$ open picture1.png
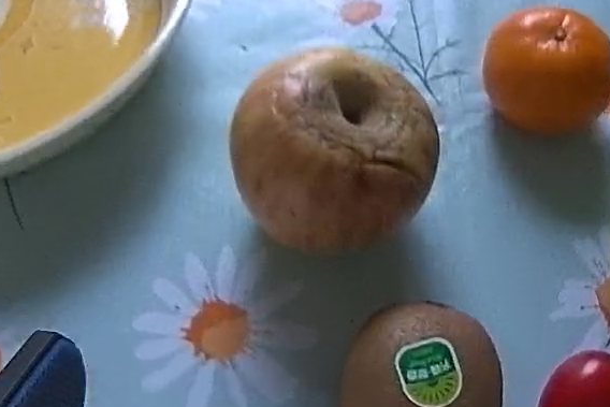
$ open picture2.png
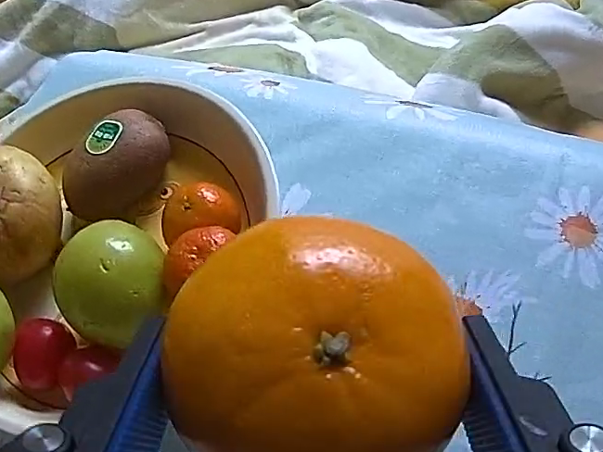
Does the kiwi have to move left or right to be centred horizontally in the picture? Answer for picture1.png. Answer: Left
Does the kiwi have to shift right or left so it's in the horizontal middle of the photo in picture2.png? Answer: Right
